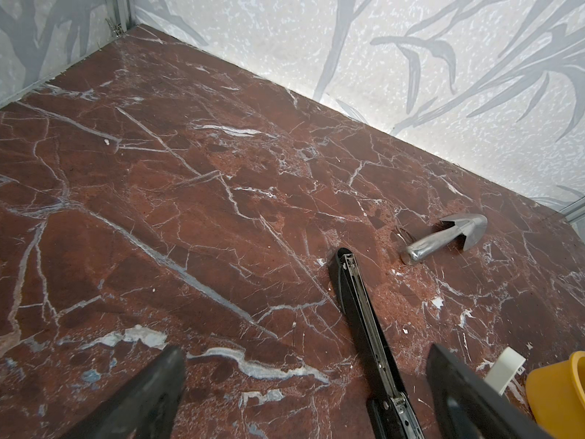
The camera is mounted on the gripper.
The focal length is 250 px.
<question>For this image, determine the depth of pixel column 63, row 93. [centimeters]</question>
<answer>31.2 cm</answer>
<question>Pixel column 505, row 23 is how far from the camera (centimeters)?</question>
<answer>42.2 cm</answer>
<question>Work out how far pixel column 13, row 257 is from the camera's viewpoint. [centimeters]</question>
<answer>20.6 cm</answer>
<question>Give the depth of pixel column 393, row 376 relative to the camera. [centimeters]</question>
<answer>23.0 cm</answer>
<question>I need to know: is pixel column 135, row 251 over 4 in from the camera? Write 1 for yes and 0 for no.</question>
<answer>1</answer>
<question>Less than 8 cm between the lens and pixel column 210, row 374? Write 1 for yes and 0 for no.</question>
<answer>0</answer>
